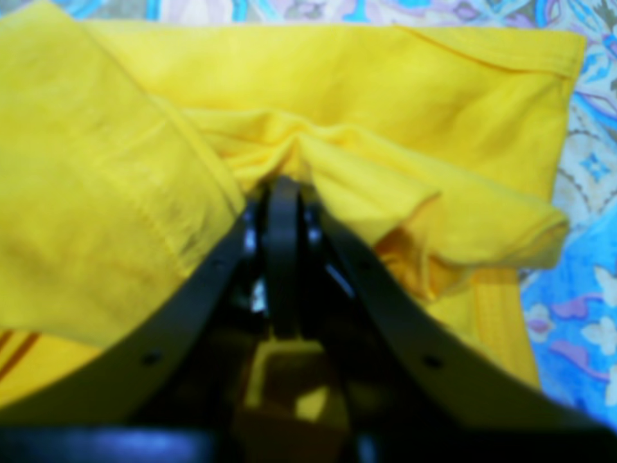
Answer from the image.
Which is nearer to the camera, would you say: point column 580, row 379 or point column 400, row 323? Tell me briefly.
It looks like point column 400, row 323 is nearer.

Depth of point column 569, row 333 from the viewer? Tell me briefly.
Depth: 0.121 meters.

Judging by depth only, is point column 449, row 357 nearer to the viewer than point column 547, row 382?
Yep

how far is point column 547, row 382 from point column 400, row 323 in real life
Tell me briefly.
It comes to 0.083 meters.

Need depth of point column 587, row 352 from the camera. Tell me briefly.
Roughly 0.121 meters from the viewpoint.

